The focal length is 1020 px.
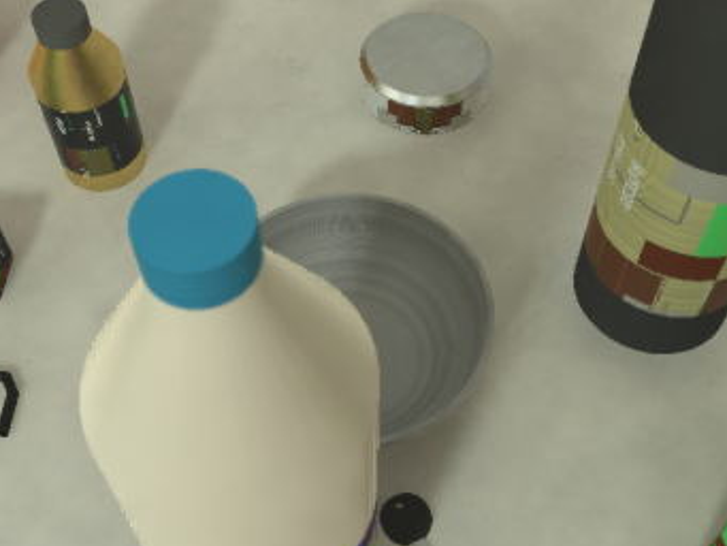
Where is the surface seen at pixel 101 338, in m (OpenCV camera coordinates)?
(-0.074, 0.018, 0.289)

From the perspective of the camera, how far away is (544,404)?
1.812 ft

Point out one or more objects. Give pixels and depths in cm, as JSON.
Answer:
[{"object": "key", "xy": [412, 530], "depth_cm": 51.1}]

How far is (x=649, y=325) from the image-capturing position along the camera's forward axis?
0.547 metres

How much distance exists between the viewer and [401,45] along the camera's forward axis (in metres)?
0.654

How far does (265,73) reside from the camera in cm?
68.9

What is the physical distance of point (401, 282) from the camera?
22.71 inches

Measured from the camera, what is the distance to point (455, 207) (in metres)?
0.625

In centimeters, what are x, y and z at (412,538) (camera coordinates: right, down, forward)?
(2.4, 13.1, 50.9)

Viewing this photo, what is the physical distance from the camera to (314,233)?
0.572 metres

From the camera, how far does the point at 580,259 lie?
574 millimetres
